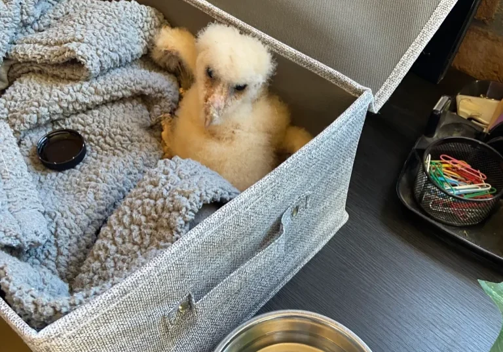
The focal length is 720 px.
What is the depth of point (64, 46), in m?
0.64
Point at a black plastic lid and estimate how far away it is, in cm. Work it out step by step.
Location: (61, 149)
Edge pixels: (37, 153), (85, 145)
Span in the image = √((85 - 37)² + (153 - 145)²) = 49 px
Real span ≈ 4.5 cm
Depth = focal length × real span / span in the image = 720 × 4.5 / 49 = 66.1 cm
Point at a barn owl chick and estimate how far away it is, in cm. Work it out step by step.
Location: (226, 103)
Edge pixels: (182, 29), (263, 176)
Span in the image = √((263 - 182)² + (176 - 29)²) = 168 px
Real span ≈ 14.6 cm
Depth = focal length × real span / span in the image = 720 × 14.6 / 168 = 62.6 cm
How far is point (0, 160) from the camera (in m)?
0.59
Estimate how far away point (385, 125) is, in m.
0.76
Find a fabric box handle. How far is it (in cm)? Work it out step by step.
Location: (249, 271)
Edge pixels: (171, 326), (309, 195)
Span in the image = √((309 - 171)² + (326 - 195)²) = 190 px
Real span ≈ 14.5 cm
Depth = focal length × real span / span in the image = 720 × 14.5 / 190 = 54.9 cm
